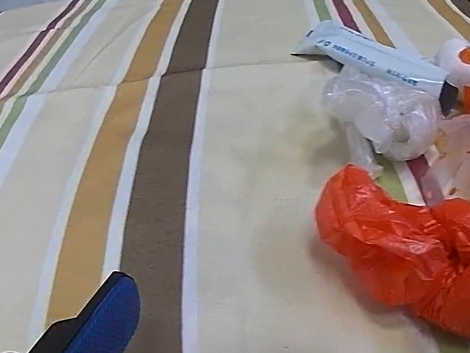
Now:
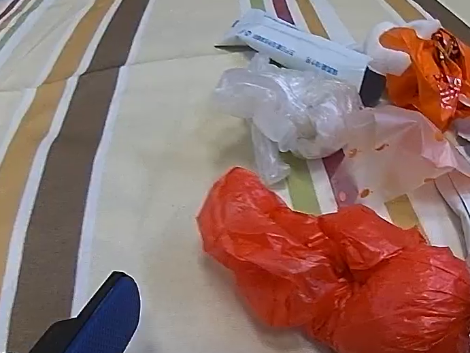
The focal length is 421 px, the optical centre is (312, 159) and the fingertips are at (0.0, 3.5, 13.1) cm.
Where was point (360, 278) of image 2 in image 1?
[466, 259]
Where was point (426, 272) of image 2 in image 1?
out of view
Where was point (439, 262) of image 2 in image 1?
out of view
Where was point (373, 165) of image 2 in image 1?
[461, 166]
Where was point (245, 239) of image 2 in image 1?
[369, 226]
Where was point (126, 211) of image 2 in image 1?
[228, 204]
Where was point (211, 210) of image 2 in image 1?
[332, 200]
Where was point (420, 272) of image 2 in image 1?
out of view
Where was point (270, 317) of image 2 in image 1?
[385, 295]
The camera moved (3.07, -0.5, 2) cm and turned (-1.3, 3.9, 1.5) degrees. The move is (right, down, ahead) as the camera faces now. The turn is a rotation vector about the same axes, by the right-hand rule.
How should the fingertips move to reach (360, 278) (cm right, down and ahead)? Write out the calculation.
In image 1: (466, 259)
Lens distortion: too large to triangulate
Estimated depth ≈ 12.2 cm
Right of the camera = (x − centre x) × depth ÷ focal length = (360 − 312) × 12.2 ÷ 421 = 1.4 cm
Down from the camera = (y − centre y) × depth ÷ focal length = (278 − 159) × 12.2 ÷ 421 = 3.4 cm
From the fingertips = (right, down, depth) − fingertips = (1.4, 3.4, 12.2) − (0.0, 3.5, 13.1) = (1.4, -0.1, -0.9) cm
Would closing now pinch that exact spot? yes
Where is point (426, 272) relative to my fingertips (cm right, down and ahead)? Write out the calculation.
In image 1: out of view, so can't triangulate
Estimated depth ≈ 11.1 cm
Right of the camera ≈ 3.1 cm
Down from the camera ≈ 3.1 cm
From the fingertips = (right, down, depth) − fingertips = (3.1, 3.1, 11.1) − (0.0, 3.5, 13.1) = (3.1, -0.4, -2.0) cm
Would closing now pinch that exact spot? maybe
